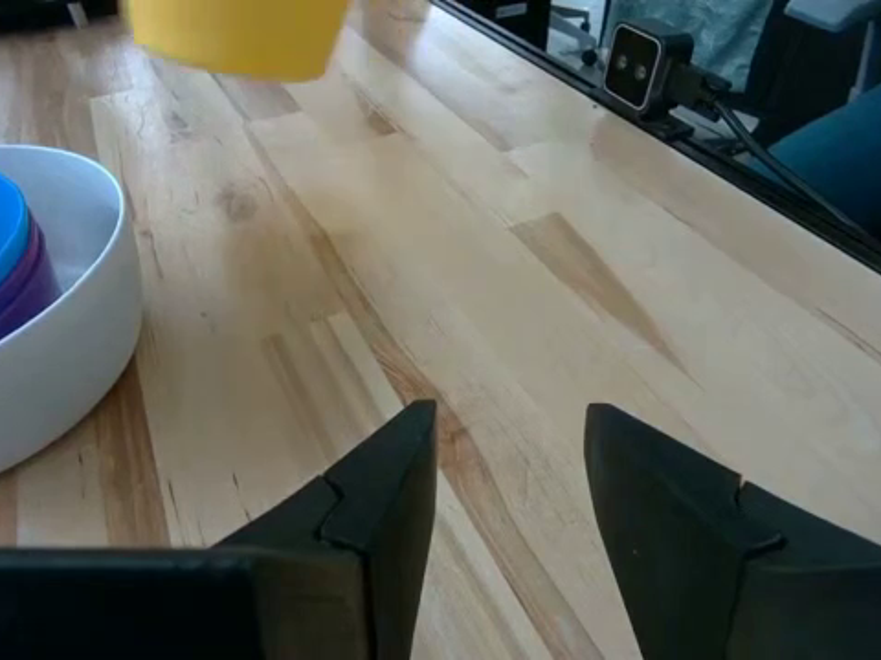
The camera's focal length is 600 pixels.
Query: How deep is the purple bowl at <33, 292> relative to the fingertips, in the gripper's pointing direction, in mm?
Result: About 105mm, forward only.
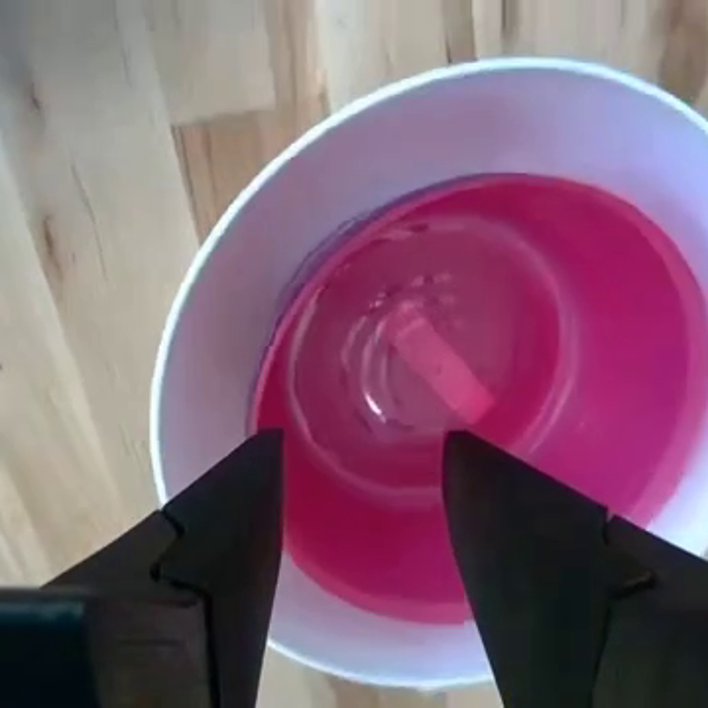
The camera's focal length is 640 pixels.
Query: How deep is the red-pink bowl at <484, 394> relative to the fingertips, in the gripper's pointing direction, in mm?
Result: About 87mm, forward only.
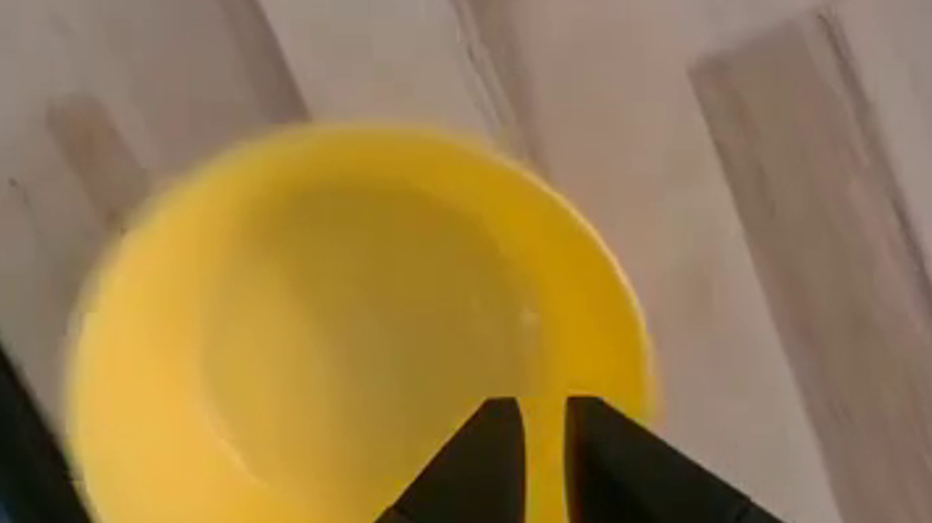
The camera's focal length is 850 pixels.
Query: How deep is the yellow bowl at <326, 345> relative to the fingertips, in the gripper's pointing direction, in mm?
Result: About 104mm, forward only.
